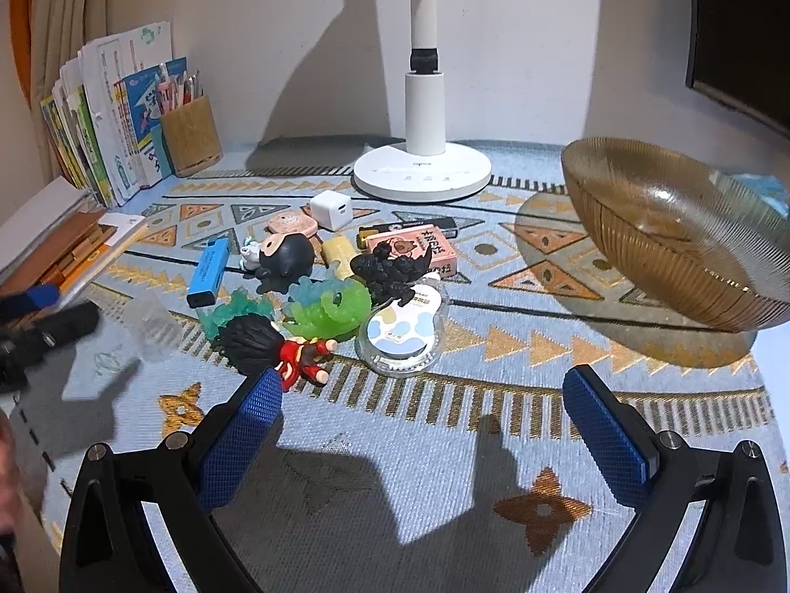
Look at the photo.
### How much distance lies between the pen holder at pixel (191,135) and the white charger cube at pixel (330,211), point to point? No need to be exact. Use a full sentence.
Going straight from the pen holder at pixel (191,135) to the white charger cube at pixel (330,211) covers 37 centimeters.

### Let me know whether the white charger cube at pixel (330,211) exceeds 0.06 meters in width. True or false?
false

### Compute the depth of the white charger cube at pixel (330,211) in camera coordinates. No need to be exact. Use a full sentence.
The z-distance from the camera to the white charger cube at pixel (330,211) is 28 centimeters.

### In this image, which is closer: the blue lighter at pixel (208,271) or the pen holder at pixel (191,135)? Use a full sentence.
In the depth comparison of the blue lighter at pixel (208,271) and the pen holder at pixel (191,135), the closer one is the blue lighter.

